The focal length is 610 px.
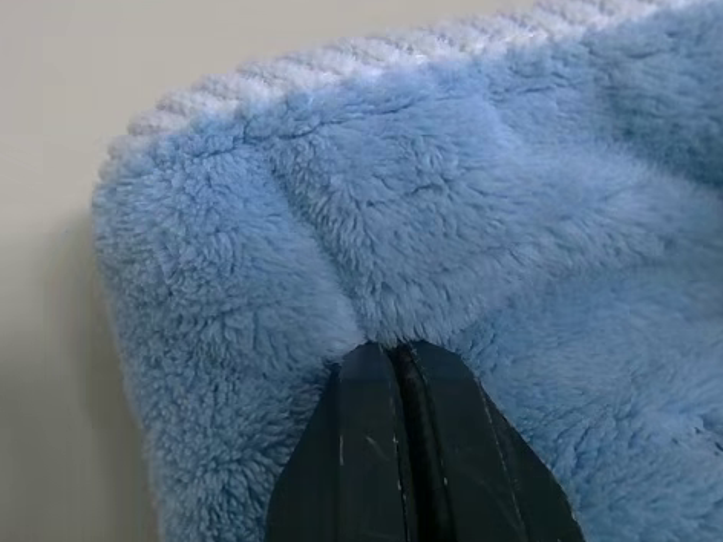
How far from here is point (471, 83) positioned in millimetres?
110

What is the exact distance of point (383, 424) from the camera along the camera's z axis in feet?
0.230

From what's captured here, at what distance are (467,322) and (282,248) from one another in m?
0.031

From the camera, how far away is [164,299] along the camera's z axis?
0.296ft

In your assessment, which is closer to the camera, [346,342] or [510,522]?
[510,522]

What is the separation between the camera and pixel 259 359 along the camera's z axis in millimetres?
86

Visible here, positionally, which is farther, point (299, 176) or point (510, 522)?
point (299, 176)

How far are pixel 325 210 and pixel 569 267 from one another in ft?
0.135

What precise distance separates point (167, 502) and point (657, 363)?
0.252ft

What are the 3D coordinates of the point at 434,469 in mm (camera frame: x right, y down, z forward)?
(8, 21, 64)

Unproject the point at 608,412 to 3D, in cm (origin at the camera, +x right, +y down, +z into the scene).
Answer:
(3.7, 2.1, 9.0)

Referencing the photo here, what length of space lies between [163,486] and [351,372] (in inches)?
1.20

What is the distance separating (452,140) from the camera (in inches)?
4.13

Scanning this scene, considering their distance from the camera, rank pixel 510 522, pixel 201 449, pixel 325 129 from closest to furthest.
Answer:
pixel 510 522 < pixel 201 449 < pixel 325 129

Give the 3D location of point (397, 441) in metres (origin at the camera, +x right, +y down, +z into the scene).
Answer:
(0.004, 0.020, 0.069)

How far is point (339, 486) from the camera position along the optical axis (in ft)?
0.204

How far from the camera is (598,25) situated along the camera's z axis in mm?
115

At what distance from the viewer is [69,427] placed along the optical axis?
9.4 cm

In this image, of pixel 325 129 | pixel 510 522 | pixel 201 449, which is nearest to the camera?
pixel 510 522

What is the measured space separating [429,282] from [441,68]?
0.040m

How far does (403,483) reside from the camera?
2.53 inches

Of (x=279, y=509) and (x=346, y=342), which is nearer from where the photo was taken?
(x=279, y=509)

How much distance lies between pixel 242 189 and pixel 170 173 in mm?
12
